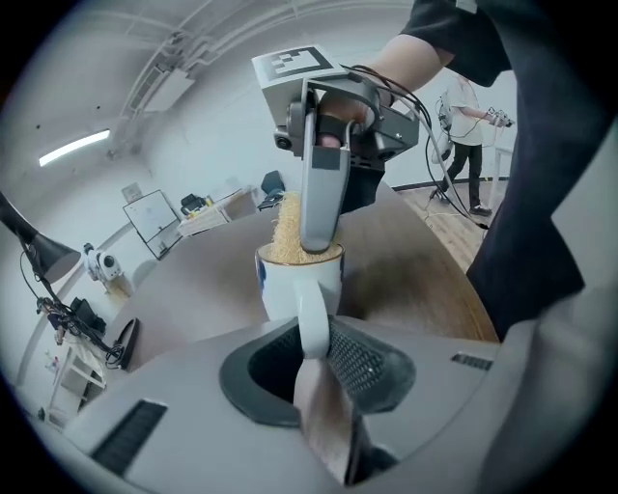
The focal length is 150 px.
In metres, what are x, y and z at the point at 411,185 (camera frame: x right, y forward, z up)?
(1.641, 1.989, 0.961)

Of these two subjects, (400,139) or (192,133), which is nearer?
(400,139)

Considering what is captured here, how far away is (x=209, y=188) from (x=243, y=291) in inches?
128.59

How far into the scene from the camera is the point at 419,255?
18.9 cm

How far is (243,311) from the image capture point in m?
0.21

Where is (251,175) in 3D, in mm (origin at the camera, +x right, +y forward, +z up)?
(-1030, 2304, 1223)

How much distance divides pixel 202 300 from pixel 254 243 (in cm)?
19.8

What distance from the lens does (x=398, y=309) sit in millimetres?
144

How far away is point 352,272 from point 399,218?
16.8 centimetres

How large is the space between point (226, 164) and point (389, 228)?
2.94 metres

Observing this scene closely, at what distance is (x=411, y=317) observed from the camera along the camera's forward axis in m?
0.13

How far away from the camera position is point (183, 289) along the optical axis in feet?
1.06

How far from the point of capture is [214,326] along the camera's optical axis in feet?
0.66

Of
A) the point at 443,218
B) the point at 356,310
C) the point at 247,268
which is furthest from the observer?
the point at 443,218

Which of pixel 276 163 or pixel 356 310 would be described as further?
pixel 276 163

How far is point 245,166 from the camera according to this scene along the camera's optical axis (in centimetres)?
221.9

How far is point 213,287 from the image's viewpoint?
0.954 ft
